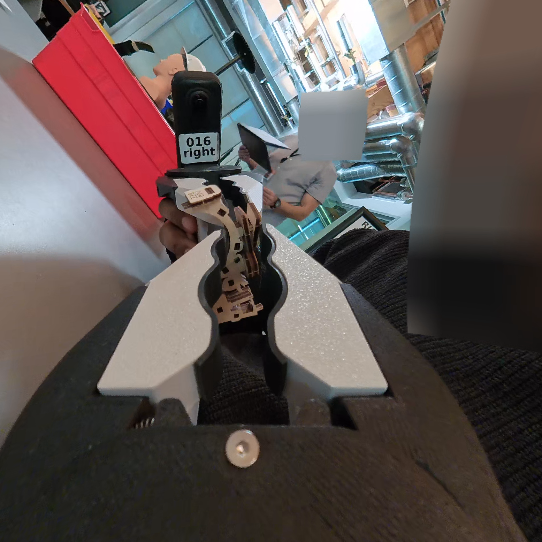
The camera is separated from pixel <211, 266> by 101 millimetres.
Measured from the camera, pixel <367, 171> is 3759 millimetres away.
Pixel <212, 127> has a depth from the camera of 262 millimetres.
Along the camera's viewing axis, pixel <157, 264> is 328 millimetres out.
